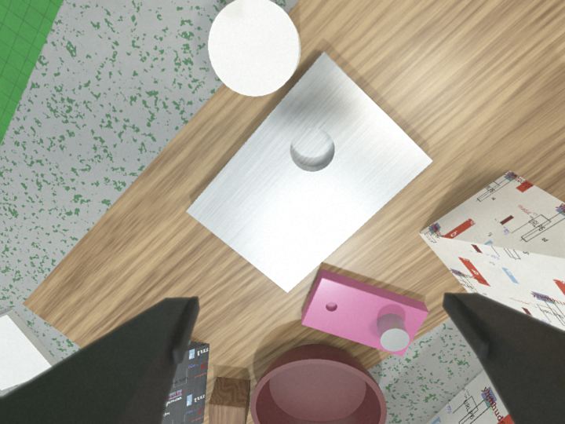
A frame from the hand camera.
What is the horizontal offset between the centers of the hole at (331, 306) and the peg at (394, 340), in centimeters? 4.8 cm.
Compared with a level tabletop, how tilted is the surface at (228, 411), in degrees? 1 deg.
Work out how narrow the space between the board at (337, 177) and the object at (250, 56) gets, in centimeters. 0.5 cm.
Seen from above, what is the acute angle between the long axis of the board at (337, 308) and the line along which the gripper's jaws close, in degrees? 19 deg.
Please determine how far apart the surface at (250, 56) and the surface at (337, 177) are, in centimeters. 9.3 cm.
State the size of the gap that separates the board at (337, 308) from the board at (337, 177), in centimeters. 1.0 cm.
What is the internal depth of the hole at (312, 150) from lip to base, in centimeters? 1.2 cm.
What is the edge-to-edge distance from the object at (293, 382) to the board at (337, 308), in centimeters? 1.3 cm.
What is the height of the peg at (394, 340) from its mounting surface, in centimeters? 1.7 cm.
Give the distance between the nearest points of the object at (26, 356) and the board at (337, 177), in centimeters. 19.7 cm.
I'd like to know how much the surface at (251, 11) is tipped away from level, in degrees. 0 deg.
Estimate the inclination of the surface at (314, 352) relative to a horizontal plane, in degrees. 70 deg.
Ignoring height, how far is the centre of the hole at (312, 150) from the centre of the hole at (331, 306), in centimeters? 12.2 cm.
